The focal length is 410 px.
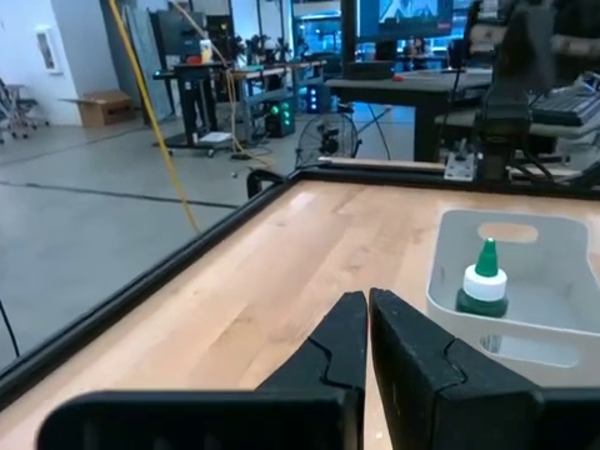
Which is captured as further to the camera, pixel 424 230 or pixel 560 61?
pixel 424 230

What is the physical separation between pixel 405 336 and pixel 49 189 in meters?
4.056

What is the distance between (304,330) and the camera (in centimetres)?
38.9

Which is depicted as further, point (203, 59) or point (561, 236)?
point (203, 59)

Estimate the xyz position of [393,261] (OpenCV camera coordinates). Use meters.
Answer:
(0.117, 0.046, 0.499)

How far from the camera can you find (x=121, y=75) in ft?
18.418

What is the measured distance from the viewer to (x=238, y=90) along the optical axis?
13.706 feet

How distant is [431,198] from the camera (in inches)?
27.22

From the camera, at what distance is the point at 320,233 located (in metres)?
0.590

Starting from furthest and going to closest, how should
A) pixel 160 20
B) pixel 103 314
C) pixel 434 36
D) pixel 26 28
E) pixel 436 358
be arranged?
pixel 26 28 > pixel 160 20 > pixel 434 36 > pixel 103 314 > pixel 436 358

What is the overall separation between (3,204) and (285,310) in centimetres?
363.8

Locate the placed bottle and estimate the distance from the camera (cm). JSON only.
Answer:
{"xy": [483, 280], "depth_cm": 27.0}

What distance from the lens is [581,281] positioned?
0.371m

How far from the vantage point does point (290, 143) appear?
416.7 centimetres

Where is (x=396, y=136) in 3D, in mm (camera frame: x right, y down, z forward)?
(805, -728, 3307)

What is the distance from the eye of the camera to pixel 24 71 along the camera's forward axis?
5.348 meters

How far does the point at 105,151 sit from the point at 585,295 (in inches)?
196.24

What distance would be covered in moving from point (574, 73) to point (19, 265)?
2669 millimetres
